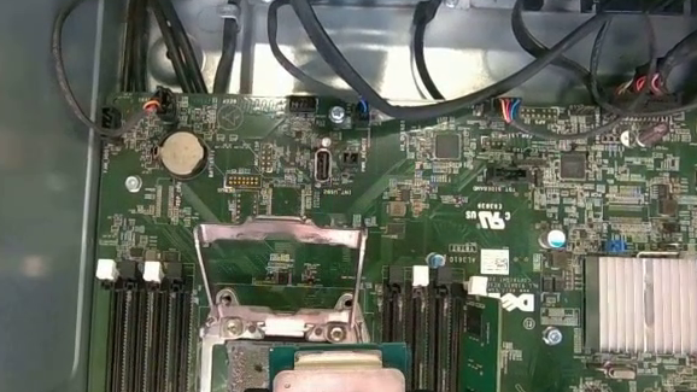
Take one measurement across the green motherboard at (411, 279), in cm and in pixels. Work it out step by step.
Actual size ≈ 23.2 cm
Edge pixels: (99, 279), (628, 279)
Size in the image = 628 − 99 = 529 px
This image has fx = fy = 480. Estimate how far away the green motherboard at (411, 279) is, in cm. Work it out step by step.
Distance from the camera = focal length × actual size / size in the image = 480 × 23.2 / 529 = 21.1 cm
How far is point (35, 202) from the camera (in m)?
0.179
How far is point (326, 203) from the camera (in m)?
0.221
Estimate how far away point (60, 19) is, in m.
0.187
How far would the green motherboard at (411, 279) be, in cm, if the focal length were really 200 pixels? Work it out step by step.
Distance from the camera = focal length × actual size / size in the image = 200 × 23.2 / 529 = 8.8 cm
